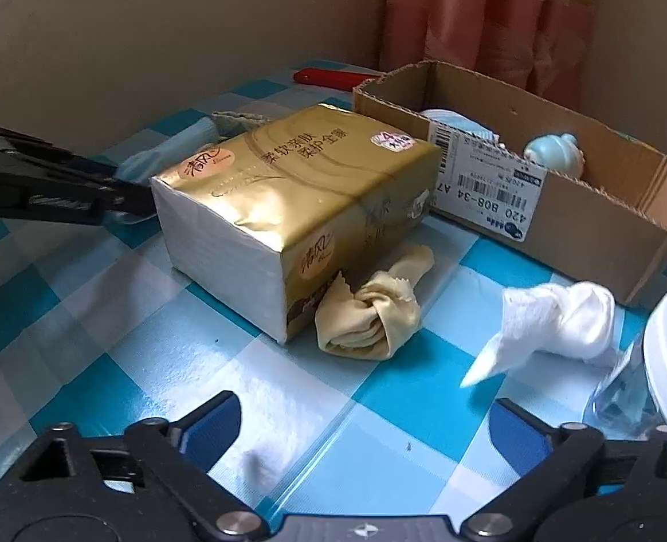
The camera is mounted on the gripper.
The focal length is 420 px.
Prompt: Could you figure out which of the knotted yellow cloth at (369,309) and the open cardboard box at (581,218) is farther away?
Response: The open cardboard box.

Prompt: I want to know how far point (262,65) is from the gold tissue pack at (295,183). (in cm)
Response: 36.5 cm.

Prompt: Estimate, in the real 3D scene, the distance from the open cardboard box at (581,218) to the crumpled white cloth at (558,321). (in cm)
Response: 7.3 cm.

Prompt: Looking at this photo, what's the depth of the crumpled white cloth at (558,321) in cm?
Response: 18.3 cm.

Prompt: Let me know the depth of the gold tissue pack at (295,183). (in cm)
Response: 19.2 cm.

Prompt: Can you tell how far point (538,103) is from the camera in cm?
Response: 30.6 cm.

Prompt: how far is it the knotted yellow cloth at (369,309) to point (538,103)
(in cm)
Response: 25.2 cm.

